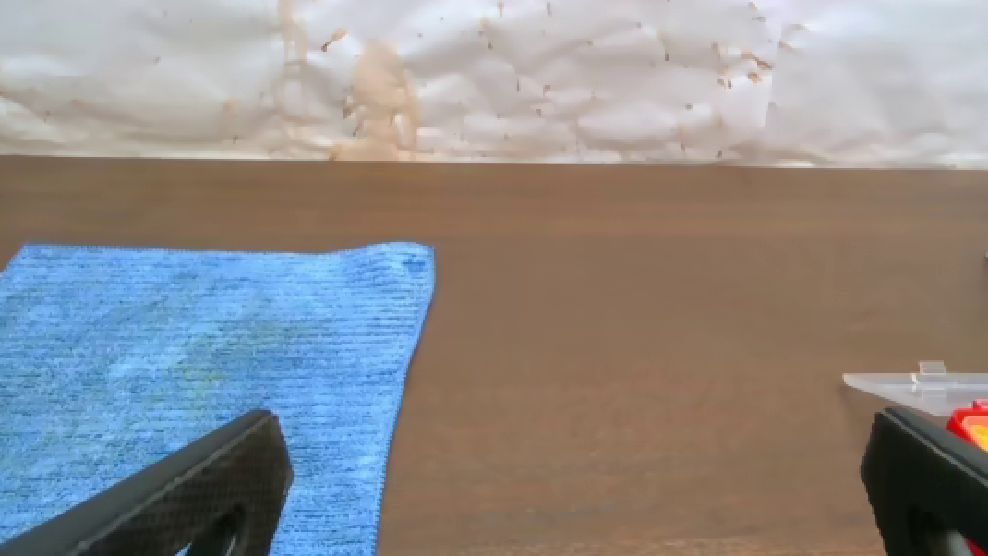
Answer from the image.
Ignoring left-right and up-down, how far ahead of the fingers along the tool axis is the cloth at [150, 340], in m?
0.199 m

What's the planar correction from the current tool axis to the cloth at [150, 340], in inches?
10.2 in left, then 5.7 in down

